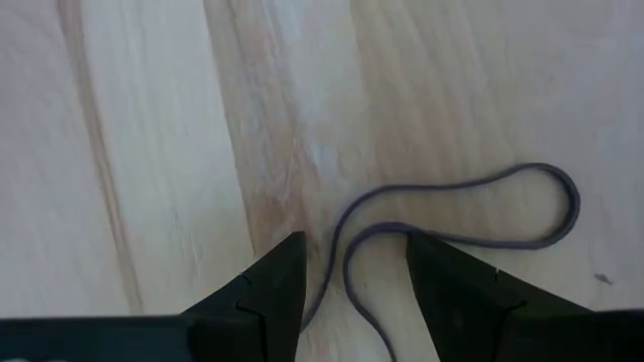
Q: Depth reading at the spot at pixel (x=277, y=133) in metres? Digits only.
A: 0.108
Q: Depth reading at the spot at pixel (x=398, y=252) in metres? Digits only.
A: 0.113
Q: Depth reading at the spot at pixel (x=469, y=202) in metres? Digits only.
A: 0.110
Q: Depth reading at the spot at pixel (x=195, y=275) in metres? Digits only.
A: 0.113
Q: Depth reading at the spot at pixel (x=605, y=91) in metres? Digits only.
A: 0.106
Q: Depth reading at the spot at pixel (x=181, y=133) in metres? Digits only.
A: 0.108
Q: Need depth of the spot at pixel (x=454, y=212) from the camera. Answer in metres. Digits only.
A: 0.111
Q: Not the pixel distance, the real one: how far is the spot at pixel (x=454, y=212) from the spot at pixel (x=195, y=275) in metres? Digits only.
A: 0.092
